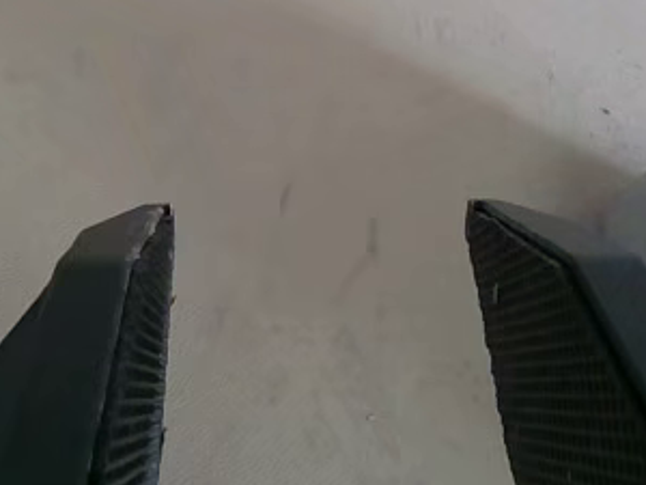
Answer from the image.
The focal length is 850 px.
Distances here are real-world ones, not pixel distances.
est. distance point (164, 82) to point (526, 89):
12 cm
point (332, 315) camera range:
19 cm
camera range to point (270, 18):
23 cm
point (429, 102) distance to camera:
24 cm
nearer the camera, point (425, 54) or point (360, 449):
Point (360, 449)
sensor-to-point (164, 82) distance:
20 cm
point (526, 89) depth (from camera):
26 cm
